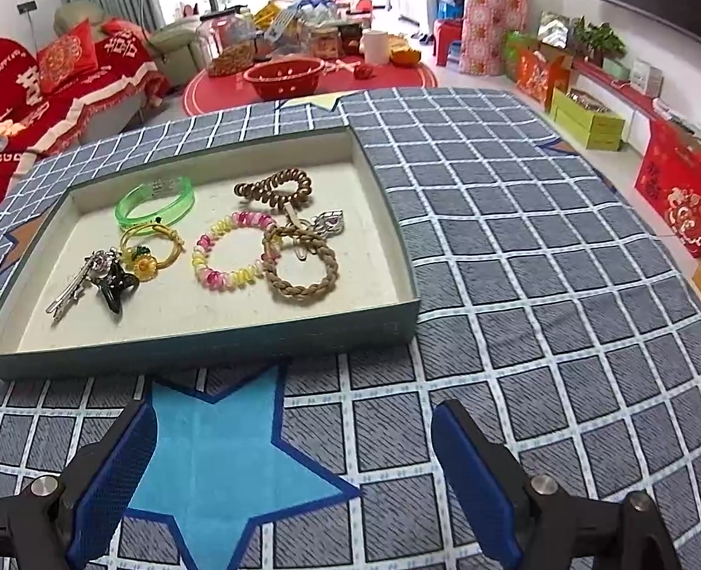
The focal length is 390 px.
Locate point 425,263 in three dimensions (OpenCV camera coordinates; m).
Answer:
(0.049, -0.014, 0.252)

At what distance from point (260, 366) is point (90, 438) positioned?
0.362ft

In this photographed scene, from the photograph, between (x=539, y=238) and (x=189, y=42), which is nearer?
(x=539, y=238)

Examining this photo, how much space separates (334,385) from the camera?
19.5cm

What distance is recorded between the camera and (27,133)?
38.00 inches

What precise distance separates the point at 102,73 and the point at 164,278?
1.930 metres

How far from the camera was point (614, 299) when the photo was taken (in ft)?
0.742

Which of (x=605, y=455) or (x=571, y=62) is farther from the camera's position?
(x=571, y=62)

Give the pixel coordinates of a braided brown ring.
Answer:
(302,265)

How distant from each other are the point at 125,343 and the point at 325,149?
0.243 meters

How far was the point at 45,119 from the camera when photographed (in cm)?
107.8

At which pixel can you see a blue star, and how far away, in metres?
(214, 471), 0.164 metres

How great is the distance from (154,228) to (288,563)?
0.257 m

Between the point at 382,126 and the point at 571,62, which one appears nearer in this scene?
the point at 382,126

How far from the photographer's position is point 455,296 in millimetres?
233

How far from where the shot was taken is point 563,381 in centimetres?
18.9

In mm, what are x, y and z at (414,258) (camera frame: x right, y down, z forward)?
(42, -17, 255)

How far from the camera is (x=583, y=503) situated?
0.212ft

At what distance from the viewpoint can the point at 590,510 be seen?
6.3 cm
